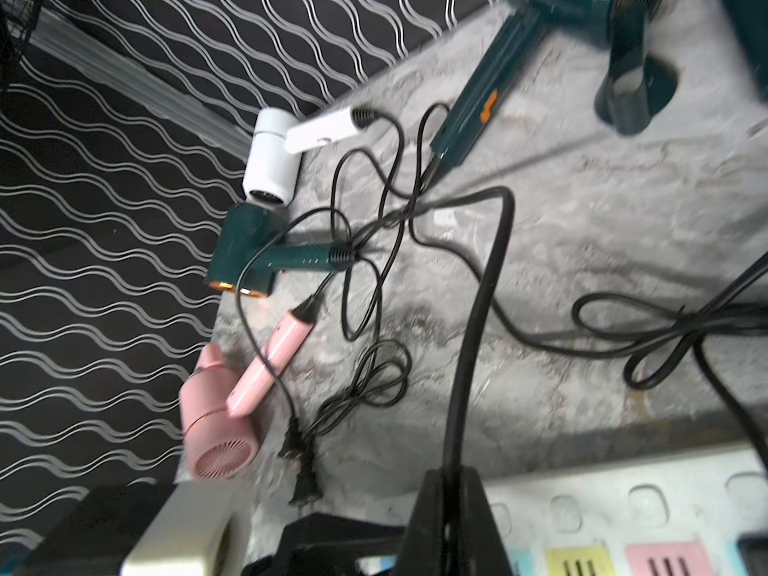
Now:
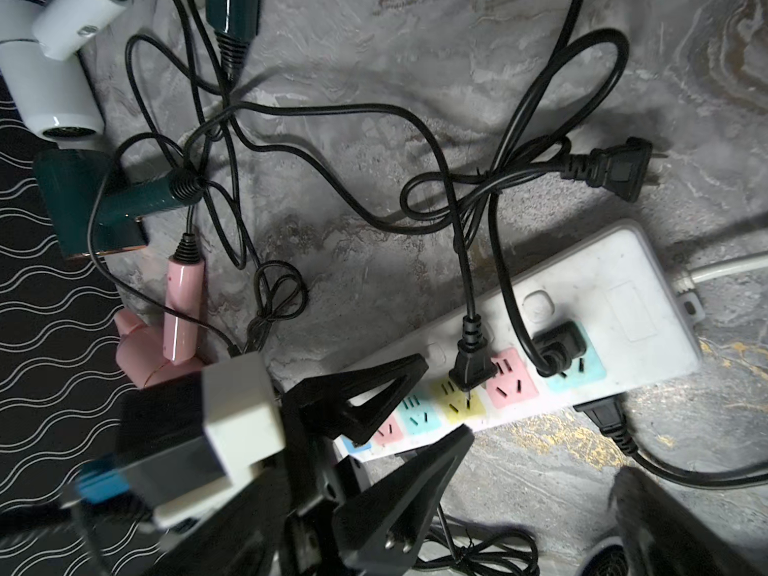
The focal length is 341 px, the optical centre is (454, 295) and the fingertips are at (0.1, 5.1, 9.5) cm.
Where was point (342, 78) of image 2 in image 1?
[526, 209]
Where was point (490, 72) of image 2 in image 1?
[692, 233]
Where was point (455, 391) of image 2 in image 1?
out of view
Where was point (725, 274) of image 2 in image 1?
out of view
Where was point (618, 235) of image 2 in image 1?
out of view
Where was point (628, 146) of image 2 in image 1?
out of view
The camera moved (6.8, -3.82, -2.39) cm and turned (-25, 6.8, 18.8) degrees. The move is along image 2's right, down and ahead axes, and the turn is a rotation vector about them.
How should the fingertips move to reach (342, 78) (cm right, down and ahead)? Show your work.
In image 1: (526, 209)
Lens distortion: small
With the camera's turn undone = (526, 209) rotated by (25, -6.8, -18.8) degrees = (430, 5)
Parallax in x = 430 - 342 = 88 px
Pixels from centre = 430 - 454 = -24 px
Depth = (focal length * move right - pixels from centre * move ahead) / parallax = (341 * 6.8 - (-24) * (-2.39)) / 88 = (2318.8 - 57.36) / 88 = 2261.44 / 88 = 25.7 cm
Right of the camera ≈ -8.4 cm
Down from the camera ≈ -15.3 cm
From the fingertips = (right, down, depth) - fingertips = (-8.4, -15.3, 25.7) - (0.1, 5.1, 9.5) = (-8.5, -20.4, 16.2) cm
If I closed now, would that point be between the fingertips? no
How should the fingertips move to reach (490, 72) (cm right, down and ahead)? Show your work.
In image 1: (692, 233)
Lens distortion: small
With the camera's turn undone = (692, 233) rotated by (25, -6.8, -18.8) degrees = (623, -19)
Parallax in x = 623 - 490 = 133 px
Pixels from centre = 623 - 454 = 169 px
Depth = (focal length * move right - pixels from centre * move ahead) / parallax = (341 * 6.8 - 169 * (-2.39)) / 133 = (2318.8 - (-403.91)) / 133 = 2722.71 / 133 = 20.5 cm
Right of the camera ≈ 2.2 cm
Down from the camera ≈ -12.5 cm
From the fingertips = (right, down, depth) - fingertips = (2.2, -12.5, 20.5) - (0.1, 5.1, 9.5) = (2.1, -17.6, 11.0) cm
If I closed now, would that point be between the fingertips? no
